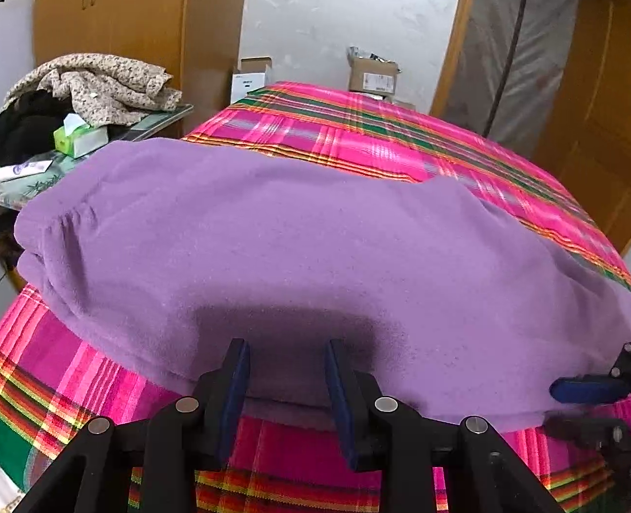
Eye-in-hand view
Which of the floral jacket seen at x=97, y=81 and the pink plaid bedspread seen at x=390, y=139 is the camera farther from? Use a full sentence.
Between the pink plaid bedspread seen at x=390, y=139 and the floral jacket seen at x=97, y=81, the one that lies farther from the camera is the floral jacket.
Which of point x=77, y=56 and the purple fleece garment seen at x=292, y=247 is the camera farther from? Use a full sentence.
Between the purple fleece garment seen at x=292, y=247 and point x=77, y=56, the one that lies farther from the camera is point x=77, y=56.
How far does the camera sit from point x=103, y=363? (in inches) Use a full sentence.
Along the camera's viewing axis, point x=103, y=363 is 4.2 inches out.
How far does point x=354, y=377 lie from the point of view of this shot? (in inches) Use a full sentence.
The distance from the camera to point x=354, y=377 is 3.6 inches.
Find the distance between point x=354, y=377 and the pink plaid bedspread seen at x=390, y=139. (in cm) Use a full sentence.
Measured point to point, point x=354, y=377 and the pink plaid bedspread seen at x=390, y=139 are 37.1 centimetres apart.
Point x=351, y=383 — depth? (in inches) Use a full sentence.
The estimated depth of point x=351, y=383 from the camera is 3.5 inches.
